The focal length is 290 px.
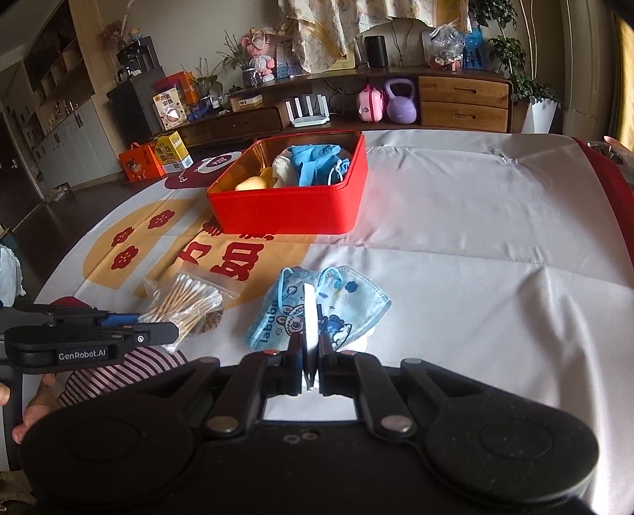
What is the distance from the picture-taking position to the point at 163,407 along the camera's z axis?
5.8 cm

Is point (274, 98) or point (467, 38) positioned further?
point (274, 98)

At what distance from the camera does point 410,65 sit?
1.392 meters

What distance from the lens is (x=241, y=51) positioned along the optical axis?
1555mm

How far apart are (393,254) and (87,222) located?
2.557 m

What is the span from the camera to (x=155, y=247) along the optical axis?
39.1cm

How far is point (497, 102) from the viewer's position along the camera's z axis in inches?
43.08

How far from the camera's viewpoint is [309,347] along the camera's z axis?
11.2cm

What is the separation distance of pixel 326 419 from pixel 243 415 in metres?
0.146

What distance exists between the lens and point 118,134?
218.6 cm

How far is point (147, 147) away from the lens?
1.905 metres

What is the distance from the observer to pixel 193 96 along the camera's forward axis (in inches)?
74.80

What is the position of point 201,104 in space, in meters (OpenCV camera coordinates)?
(-0.838, -1.267, 1.903)

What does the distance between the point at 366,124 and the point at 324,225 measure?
1.473 metres

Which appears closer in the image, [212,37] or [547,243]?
[547,243]

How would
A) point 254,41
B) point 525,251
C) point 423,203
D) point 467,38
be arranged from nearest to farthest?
1. point 525,251
2. point 423,203
3. point 467,38
4. point 254,41

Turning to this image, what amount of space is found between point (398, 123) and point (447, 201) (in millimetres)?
1361

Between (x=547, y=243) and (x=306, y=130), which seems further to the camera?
(x=306, y=130)

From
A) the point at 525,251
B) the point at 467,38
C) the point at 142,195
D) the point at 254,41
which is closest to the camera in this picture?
the point at 525,251

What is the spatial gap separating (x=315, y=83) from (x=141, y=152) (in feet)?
4.814

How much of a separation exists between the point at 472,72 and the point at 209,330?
1696mm

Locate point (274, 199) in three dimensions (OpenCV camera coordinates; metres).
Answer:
(-0.039, -0.076, 0.311)

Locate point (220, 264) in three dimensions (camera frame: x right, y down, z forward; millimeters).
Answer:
(-103, -6, 329)
